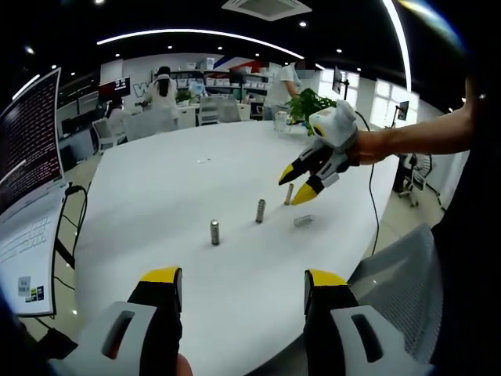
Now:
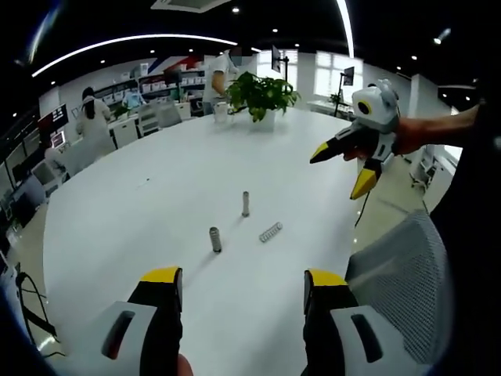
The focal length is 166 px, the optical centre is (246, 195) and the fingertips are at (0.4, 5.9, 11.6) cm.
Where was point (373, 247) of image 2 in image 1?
[380, 253]
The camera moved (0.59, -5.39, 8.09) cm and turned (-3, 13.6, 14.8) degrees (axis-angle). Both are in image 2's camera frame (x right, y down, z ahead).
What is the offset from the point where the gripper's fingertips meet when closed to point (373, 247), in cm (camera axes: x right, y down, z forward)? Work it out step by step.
Same point in image 1: (380, 253)
Lens distortion: too large to triangulate
Depth by eye ≈ 21.6 cm
Right of the camera ≈ 22.0 cm
Down from the camera ≈ 9.2 cm
Offset = (right, down, depth) - fingertips = (22.0, 9.2, 21.6) - (0.4, 5.9, 11.6) = (21.6, 3.3, 10.0) cm
Would the fingertips close on that exact spot? no
